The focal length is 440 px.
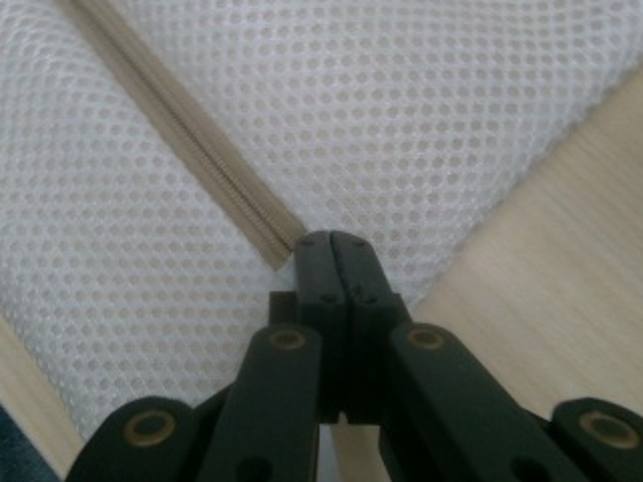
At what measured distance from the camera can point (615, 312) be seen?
113 millimetres

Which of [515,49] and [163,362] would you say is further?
[515,49]

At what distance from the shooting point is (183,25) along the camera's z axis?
0.114 metres

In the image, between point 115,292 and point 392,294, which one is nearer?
point 392,294

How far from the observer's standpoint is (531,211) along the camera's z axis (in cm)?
11.5

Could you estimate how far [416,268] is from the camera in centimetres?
9.9

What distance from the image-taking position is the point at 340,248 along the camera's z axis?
86 millimetres

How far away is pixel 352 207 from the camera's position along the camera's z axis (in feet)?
0.325

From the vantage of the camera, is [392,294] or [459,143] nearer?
[392,294]

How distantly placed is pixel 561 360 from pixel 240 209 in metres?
0.087

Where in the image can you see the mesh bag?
(426,121)

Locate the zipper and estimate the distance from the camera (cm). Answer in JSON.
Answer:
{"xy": [195, 151], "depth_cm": 10.2}

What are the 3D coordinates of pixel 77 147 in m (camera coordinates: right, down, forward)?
(-0.059, -0.023, 0.101)

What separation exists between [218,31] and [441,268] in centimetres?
8.3

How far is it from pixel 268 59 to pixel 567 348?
0.344ft

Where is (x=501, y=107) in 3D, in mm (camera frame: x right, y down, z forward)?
(45, -33, 112)

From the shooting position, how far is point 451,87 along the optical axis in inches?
4.34

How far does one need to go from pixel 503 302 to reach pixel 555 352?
17mm

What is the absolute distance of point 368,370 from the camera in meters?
0.070
